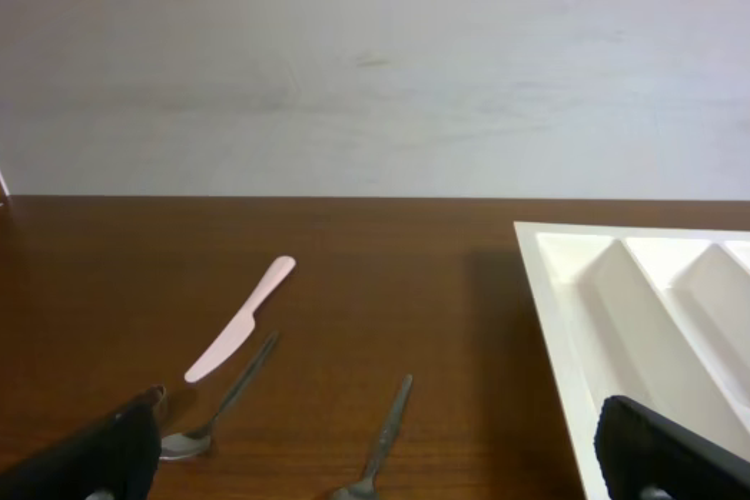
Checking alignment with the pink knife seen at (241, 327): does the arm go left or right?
Left
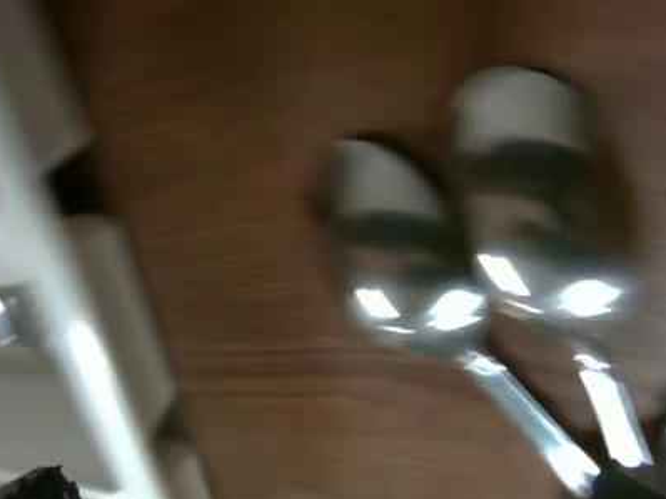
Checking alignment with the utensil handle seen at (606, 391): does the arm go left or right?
Right
